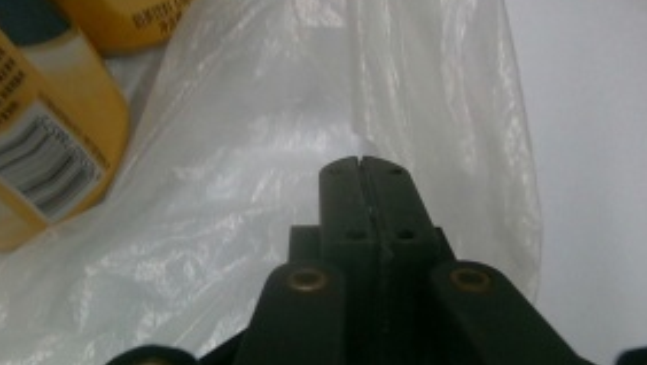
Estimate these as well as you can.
[request] distance camera the surface at (425,3)
(A) 9 inches (B) 4 inches (C) 6 inches (D) 13 inches
[reply] C
[request] What's the as-the-crow-flies distance from the surface at (196,338) to the surface at (33,109)?
(A) 2 inches (B) 1 inch
[reply] A
[request] What's the distance from my viewpoint to the surface at (237,274)?
(A) 7 inches (B) 12 inches (C) 4 inches
[reply] C
[request] What's the range from the camera to the surface at (501,193)?
(A) 5 inches (B) 3 inches
[reply] A
[request] Find the distance between the surface at (196,338) and the camera.
(A) 1 inch (B) 2 inches (C) 7 inches (D) 4 inches
[reply] D
[request] In terms of depth, which comes first from the camera: the surface at (446,150) or the surface at (33,109)?
(A) the surface at (446,150) (B) the surface at (33,109)
[reply] B
[request] Can you measure the surface at (501,193) to the surface at (425,3)?
(A) 2 inches (B) 3 inches (C) 4 inches
[reply] B
